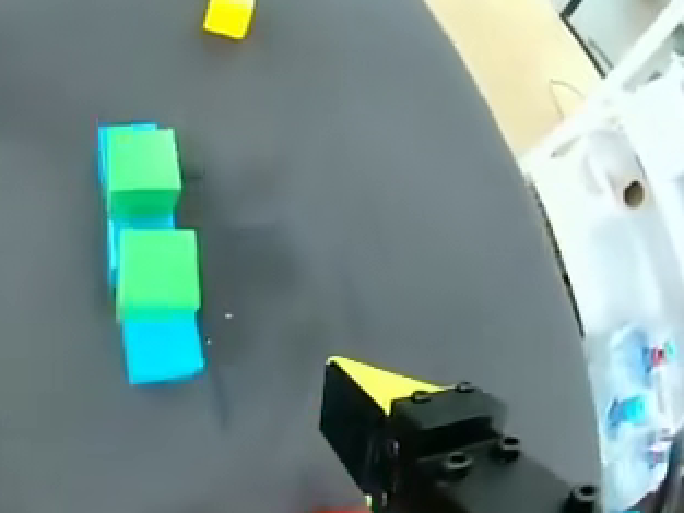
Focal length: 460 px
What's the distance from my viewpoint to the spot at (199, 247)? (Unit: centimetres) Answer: 23.3 cm, roughly.
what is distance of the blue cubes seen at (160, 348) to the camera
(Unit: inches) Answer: Roughly 7.0 in.
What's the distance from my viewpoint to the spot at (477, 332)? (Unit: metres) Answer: Maybe 0.302 m.
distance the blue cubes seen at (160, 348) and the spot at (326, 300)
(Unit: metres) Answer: About 0.104 m apart.
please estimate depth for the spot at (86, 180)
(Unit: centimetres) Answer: 21.5 cm from the camera.
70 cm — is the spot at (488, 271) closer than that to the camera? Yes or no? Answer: yes
